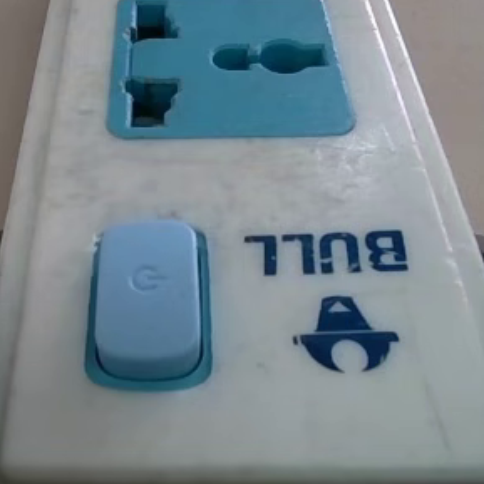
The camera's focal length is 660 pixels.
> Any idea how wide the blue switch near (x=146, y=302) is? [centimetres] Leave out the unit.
1.3
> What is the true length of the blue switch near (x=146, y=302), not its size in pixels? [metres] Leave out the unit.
0.018
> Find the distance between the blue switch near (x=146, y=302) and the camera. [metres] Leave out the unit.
0.067
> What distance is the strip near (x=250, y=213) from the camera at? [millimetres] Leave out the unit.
76
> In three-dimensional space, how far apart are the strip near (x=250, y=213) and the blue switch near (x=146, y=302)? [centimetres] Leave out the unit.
1.7
